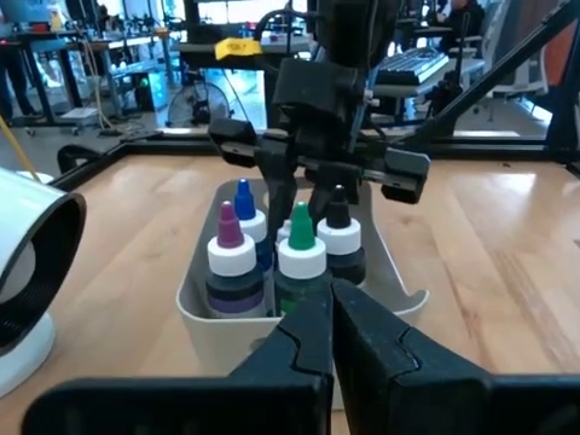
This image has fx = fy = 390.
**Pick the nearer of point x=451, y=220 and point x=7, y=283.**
point x=7, y=283

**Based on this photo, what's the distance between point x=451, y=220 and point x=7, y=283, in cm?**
42.7

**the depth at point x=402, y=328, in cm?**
7.5

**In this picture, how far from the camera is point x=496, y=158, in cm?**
63.6

